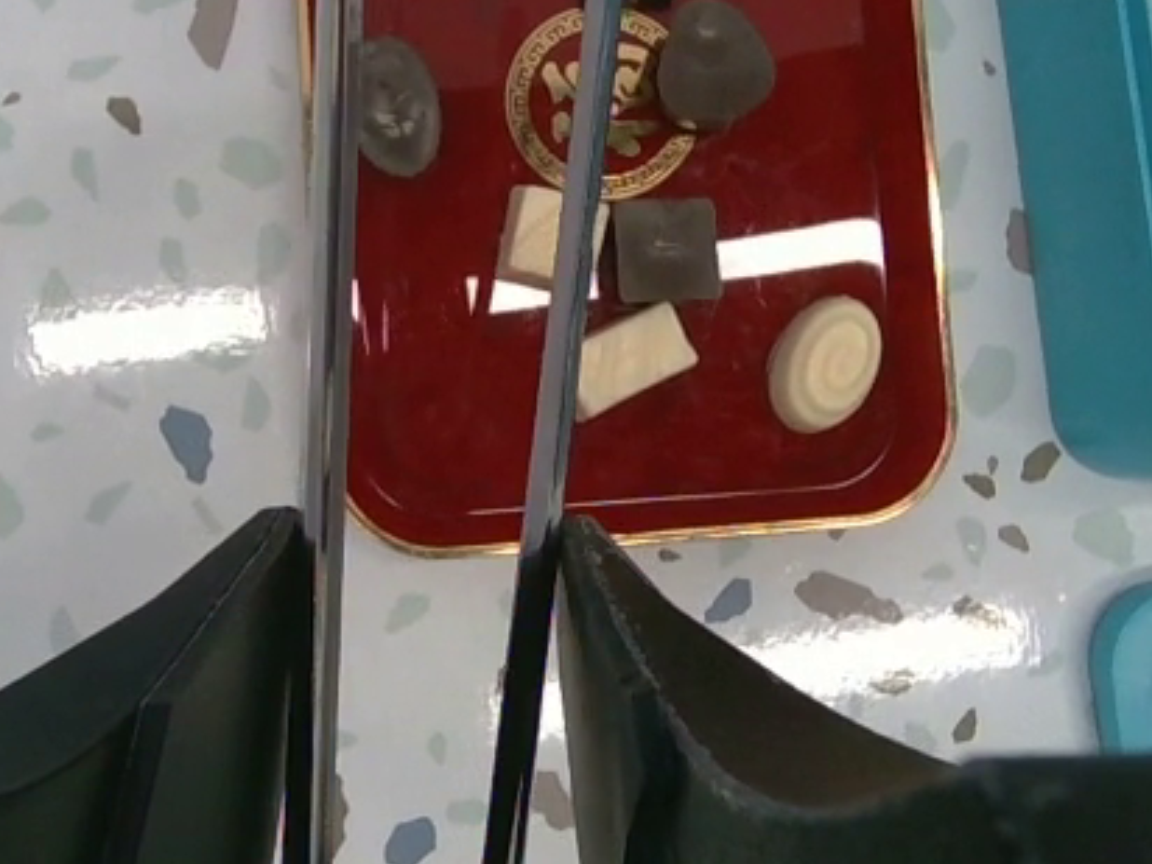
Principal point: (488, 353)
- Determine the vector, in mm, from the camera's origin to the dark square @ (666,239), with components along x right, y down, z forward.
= (47, -30, 285)
